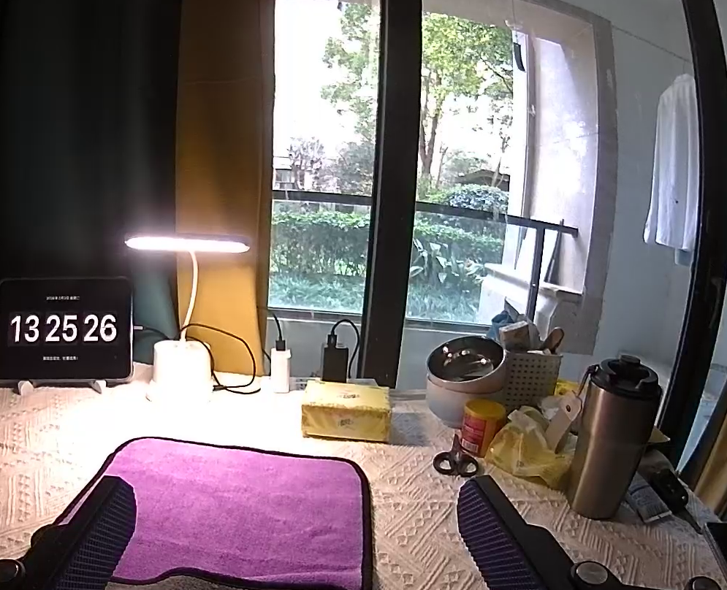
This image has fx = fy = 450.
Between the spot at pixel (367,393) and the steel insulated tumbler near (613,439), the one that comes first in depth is the steel insulated tumbler near (613,439).
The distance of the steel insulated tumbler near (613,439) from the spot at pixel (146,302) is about 713 mm.
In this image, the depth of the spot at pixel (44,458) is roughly 411 mm.
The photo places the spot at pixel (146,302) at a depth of 702 mm.
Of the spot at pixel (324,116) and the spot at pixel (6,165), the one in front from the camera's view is the spot at pixel (6,165).
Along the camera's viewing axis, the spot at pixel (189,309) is 681 mm out.
